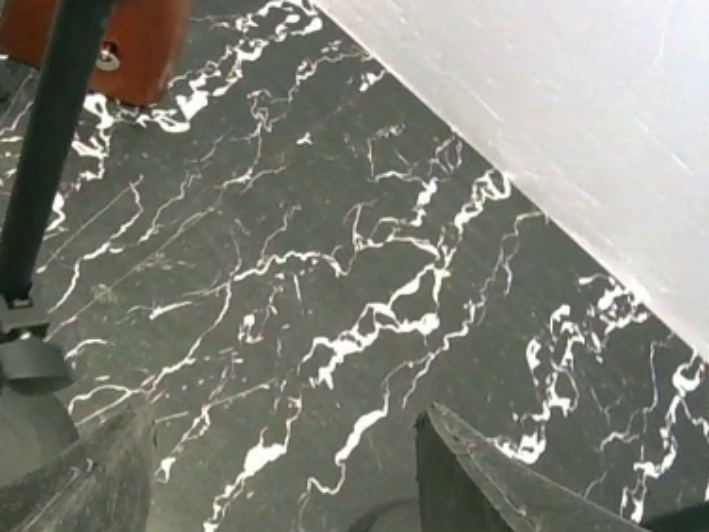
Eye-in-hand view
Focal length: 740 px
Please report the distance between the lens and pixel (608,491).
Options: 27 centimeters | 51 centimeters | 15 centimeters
51 centimeters
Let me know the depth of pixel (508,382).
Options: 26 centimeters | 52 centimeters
52 centimeters
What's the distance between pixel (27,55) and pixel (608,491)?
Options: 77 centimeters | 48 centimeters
48 centimeters
